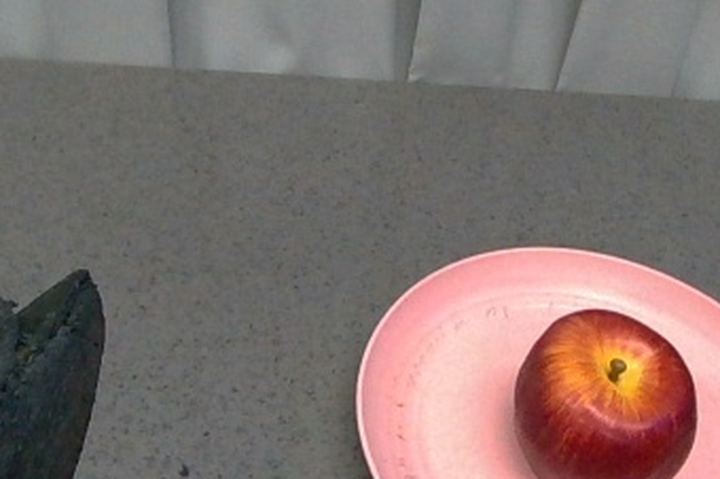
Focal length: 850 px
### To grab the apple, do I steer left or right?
Right

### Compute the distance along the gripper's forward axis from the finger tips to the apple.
16.4 centimeters

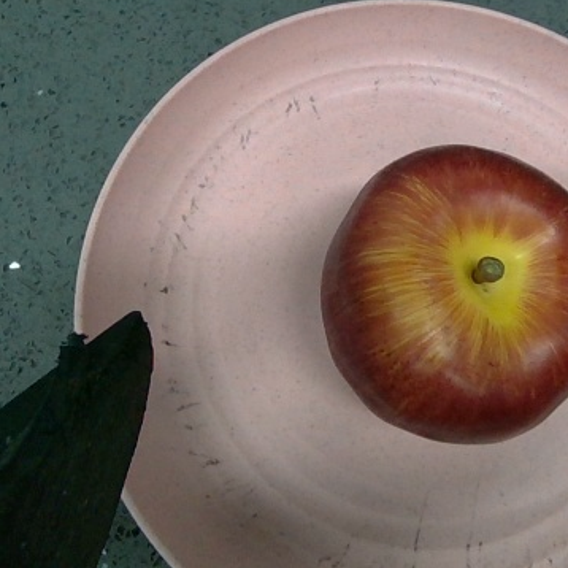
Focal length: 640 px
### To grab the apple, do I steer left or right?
Right

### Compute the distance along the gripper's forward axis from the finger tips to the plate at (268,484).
4.6 centimeters

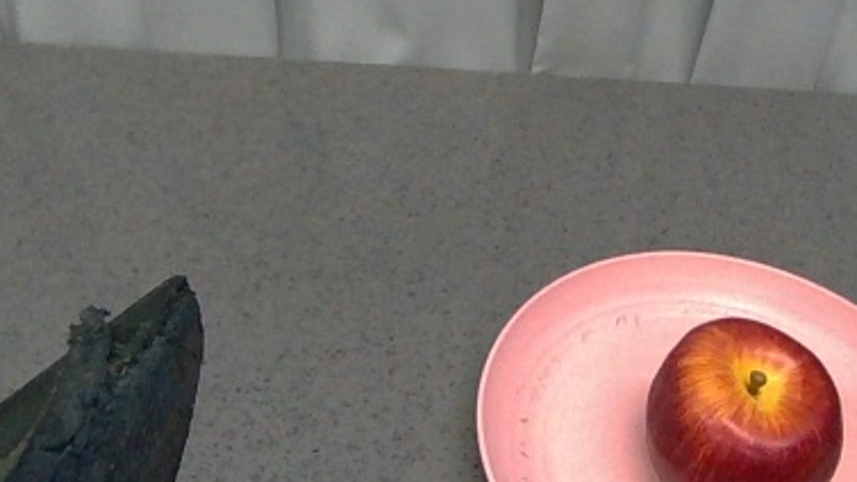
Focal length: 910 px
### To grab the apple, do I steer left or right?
Right

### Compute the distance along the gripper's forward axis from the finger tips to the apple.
17.4 centimeters

